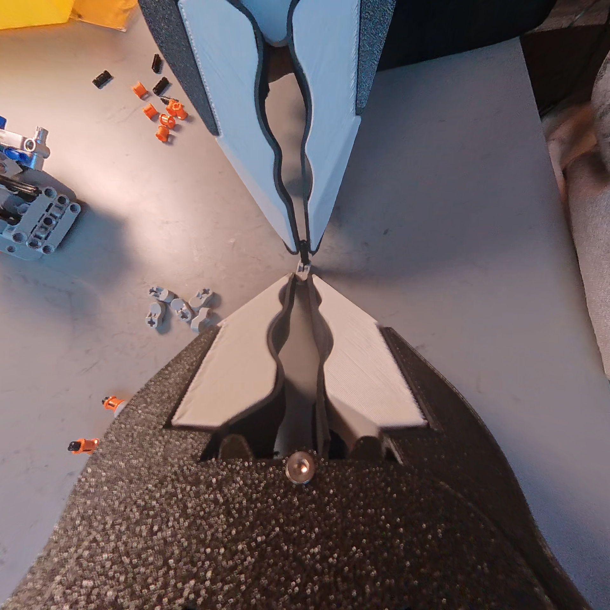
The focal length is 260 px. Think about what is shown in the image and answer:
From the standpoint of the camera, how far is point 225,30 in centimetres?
9.3

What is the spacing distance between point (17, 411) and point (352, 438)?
20.2 centimetres

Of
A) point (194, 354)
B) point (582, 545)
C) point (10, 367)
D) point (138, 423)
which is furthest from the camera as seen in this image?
point (10, 367)

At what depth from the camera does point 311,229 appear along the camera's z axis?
13.3cm

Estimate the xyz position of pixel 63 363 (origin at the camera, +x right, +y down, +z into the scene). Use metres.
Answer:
(-0.148, 0.036, 0.157)

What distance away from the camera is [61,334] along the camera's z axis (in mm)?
162

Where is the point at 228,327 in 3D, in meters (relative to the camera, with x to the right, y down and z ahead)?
(-0.029, 0.008, 0.096)

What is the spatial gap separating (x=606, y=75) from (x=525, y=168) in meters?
0.056

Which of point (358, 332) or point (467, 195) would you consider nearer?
point (358, 332)

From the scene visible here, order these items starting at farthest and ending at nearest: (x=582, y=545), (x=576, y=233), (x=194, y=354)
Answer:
(x=576, y=233), (x=582, y=545), (x=194, y=354)

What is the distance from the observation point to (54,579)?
41mm

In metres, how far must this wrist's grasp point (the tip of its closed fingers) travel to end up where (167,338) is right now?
0.090

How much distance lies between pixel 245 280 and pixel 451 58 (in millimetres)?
219

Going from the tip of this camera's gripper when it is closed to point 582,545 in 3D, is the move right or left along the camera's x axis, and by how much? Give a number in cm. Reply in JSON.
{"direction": "right", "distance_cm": 12.4}

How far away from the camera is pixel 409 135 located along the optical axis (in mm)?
174

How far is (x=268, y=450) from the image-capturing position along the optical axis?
0.439 feet

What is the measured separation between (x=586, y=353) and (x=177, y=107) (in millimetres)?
302

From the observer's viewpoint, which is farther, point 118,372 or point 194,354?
point 118,372

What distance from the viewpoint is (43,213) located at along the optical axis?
6.28 inches

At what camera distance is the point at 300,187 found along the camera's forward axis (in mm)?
172

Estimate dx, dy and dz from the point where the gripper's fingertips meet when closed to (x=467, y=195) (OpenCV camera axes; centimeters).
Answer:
(10.1, -5.4, 0.7)

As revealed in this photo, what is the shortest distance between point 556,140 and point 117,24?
368mm

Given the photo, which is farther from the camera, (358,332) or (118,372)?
(118,372)

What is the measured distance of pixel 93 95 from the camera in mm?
209

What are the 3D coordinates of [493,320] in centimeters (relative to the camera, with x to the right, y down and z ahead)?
(10.4, 0.9, 14.1)

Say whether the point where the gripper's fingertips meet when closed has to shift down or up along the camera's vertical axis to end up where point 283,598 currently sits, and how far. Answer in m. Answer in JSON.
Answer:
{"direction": "down", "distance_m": 0.057}

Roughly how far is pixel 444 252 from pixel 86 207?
0.805 feet
